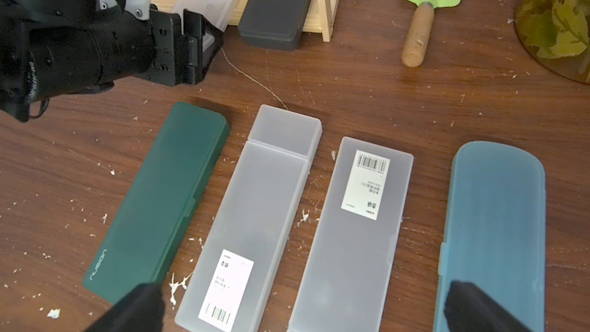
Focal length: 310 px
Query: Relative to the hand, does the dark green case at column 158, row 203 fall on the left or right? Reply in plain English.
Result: For alignment with the dark green case at column 158, row 203, the direction of travel is left.
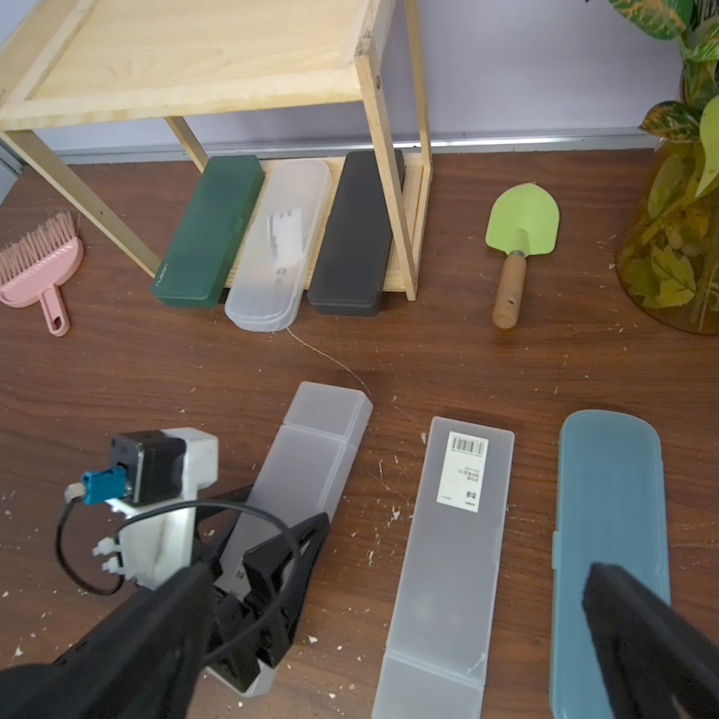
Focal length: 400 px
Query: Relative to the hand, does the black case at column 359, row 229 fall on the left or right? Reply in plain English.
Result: For alignment with the black case, the direction of travel is left.
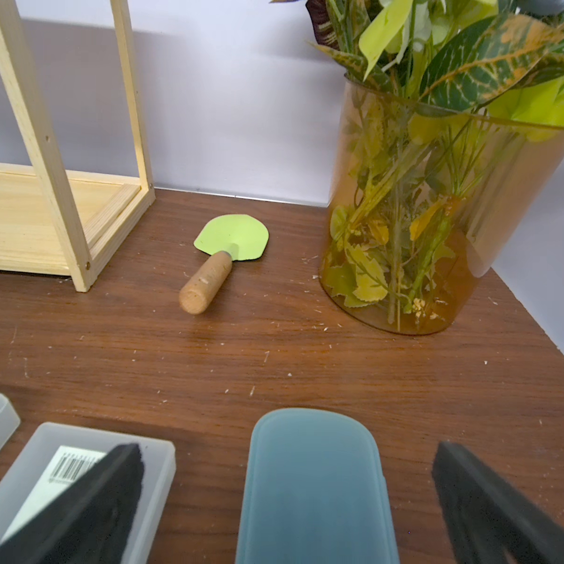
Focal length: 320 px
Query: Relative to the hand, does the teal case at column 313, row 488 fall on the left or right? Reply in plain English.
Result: For alignment with the teal case at column 313, row 488, the direction of travel is right.
